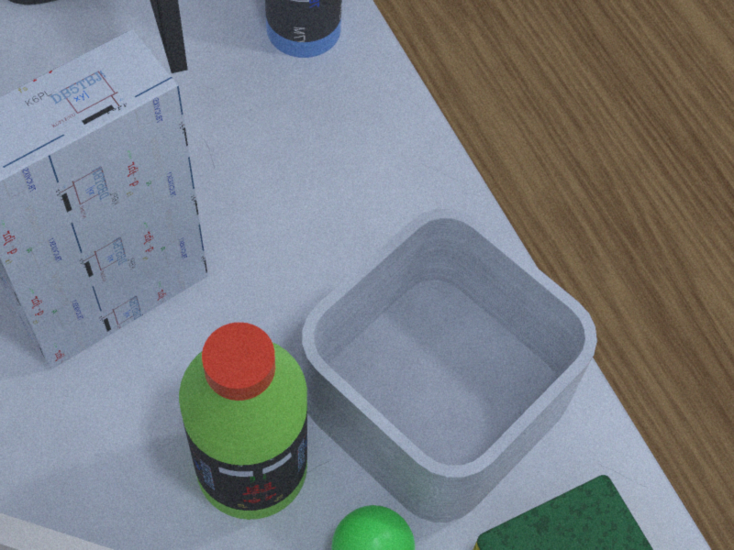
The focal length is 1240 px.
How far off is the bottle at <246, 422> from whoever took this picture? 52.5cm
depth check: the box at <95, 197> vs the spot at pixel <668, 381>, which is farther The spot at pixel <668, 381>
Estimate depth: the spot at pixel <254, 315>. 67.2cm
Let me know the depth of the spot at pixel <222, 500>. 60.0cm
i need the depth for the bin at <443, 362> 66.1cm
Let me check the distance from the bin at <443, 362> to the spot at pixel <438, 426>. 3.7cm
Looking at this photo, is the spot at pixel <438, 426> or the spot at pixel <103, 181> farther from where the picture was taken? The spot at pixel <438, 426>
